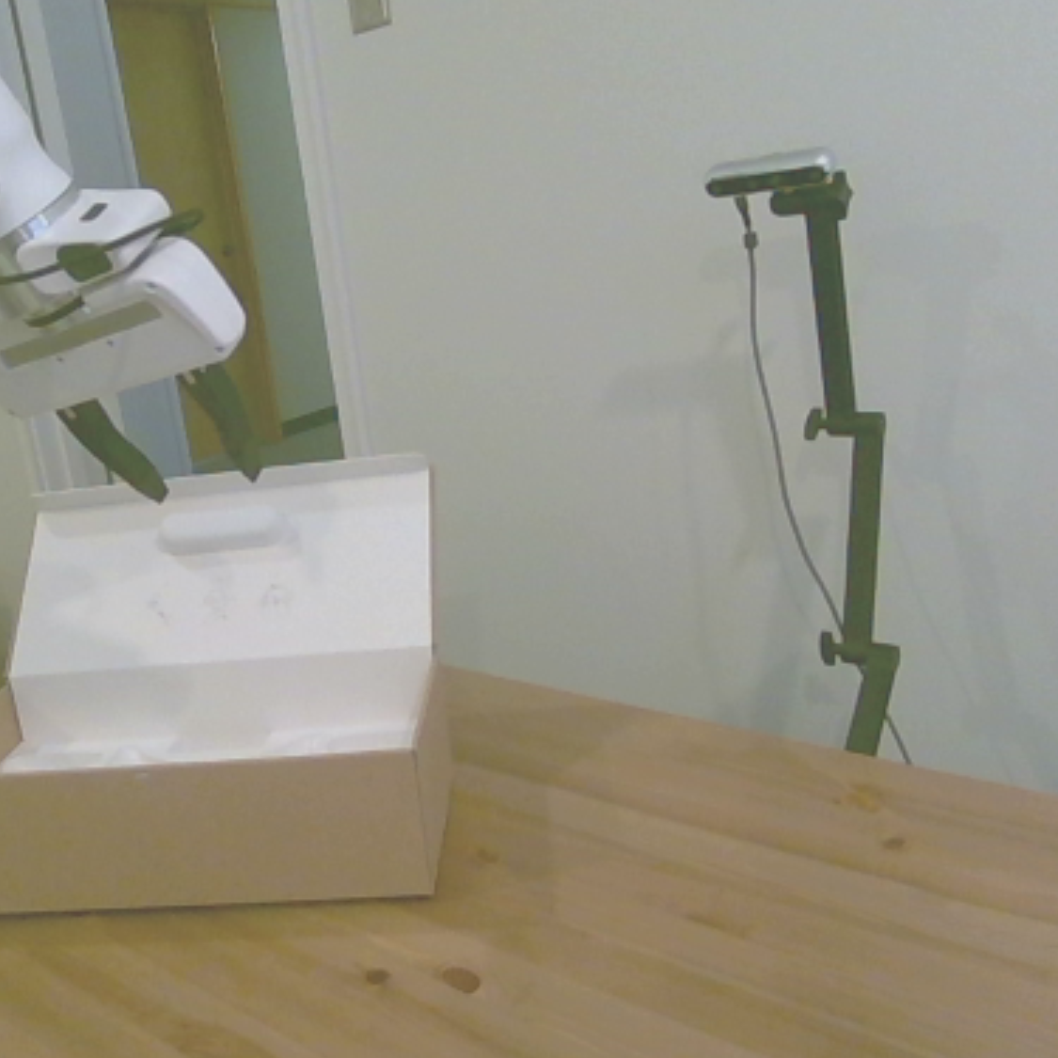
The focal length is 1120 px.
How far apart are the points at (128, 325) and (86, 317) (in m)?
0.030
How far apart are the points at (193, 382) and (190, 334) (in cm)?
4.4
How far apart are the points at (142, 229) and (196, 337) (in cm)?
7.0
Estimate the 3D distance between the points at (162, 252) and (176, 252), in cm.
0.9
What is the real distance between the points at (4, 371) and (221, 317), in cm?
17.4
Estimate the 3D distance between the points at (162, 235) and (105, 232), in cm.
4.3
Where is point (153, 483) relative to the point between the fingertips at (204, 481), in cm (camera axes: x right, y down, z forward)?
-3.9, 0.2, 1.2
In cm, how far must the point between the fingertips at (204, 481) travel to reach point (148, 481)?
4.3
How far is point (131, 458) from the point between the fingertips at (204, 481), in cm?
5.4
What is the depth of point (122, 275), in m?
0.653
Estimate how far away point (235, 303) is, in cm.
69.1
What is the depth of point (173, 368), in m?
0.716
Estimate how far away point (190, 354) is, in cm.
69.1
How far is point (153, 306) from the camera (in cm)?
67.7
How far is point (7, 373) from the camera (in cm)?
74.7
